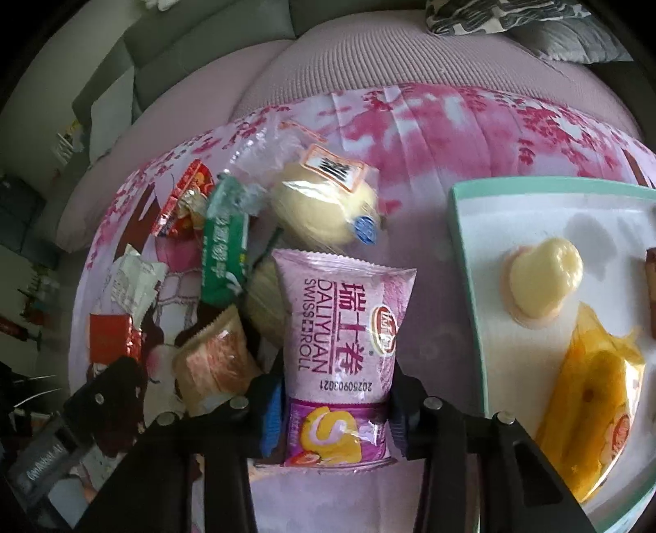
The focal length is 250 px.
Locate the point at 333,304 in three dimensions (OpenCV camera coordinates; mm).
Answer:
(0, 6, 90)

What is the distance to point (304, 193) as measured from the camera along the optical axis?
0.367 feet

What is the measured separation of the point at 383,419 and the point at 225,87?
613 mm

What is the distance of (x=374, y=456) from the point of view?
82 mm

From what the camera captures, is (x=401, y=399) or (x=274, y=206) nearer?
(x=401, y=399)

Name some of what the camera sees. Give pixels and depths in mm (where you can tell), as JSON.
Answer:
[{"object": "toast packet", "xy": [213, 361], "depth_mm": 122}, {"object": "heart-shaped jelly", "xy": [545, 283], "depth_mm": 84}, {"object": "pink Swiss roll packet", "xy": [342, 328], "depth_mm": 88}, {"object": "white tray", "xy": [471, 263]}, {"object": "yellow packet", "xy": [590, 414]}, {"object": "green packet", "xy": [225, 246], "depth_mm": 131}]

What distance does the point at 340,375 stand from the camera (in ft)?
0.278

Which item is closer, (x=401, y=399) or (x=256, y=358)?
(x=401, y=399)

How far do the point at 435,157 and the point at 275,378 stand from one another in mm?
171

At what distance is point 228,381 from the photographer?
0.400 ft

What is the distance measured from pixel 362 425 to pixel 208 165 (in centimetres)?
27.6

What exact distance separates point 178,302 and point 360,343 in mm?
166

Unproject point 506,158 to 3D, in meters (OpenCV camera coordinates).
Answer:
(0.129, -0.097, 0.135)

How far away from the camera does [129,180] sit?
308mm

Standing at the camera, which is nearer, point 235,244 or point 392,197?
point 235,244

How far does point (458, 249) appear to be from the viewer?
0.374 feet

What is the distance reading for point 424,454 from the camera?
65 mm

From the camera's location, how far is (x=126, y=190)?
0.295 metres
